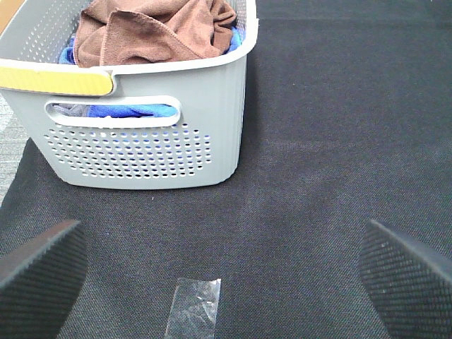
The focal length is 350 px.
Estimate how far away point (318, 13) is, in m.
0.686
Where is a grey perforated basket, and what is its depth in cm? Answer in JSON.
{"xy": [142, 147], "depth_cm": 35.7}
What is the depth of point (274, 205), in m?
0.411
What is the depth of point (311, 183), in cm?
42.9
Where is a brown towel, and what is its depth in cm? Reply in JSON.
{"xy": [152, 30], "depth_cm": 44.8}
